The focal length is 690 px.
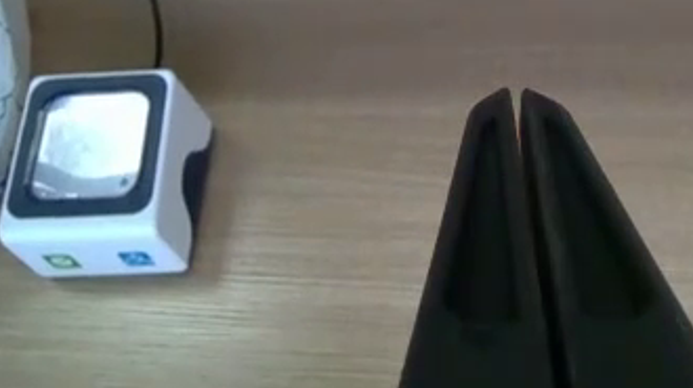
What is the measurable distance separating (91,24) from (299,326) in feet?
0.959

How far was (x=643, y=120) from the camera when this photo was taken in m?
0.427

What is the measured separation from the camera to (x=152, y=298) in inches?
16.79

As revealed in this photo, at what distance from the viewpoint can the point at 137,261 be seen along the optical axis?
423 millimetres

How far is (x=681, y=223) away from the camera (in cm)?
39.5

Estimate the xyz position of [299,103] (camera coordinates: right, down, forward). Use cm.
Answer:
(-3.0, -6.2, 47.3)

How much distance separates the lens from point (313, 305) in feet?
1.339

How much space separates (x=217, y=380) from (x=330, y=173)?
0.453 feet

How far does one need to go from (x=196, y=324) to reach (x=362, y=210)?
0.115 m

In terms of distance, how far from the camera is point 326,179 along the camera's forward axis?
1.454ft

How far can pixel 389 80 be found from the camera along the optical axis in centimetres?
46.9

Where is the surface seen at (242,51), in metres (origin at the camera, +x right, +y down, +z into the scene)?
(-0.072, -0.103, 0.503)

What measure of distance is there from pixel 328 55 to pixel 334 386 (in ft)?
0.746

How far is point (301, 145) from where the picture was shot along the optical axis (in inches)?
18.03

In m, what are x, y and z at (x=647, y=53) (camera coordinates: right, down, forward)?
(0.210, -0.098, 0.449)

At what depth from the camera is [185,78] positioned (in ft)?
1.646

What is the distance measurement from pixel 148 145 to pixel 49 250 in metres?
0.079

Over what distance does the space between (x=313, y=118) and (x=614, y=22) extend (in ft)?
0.736
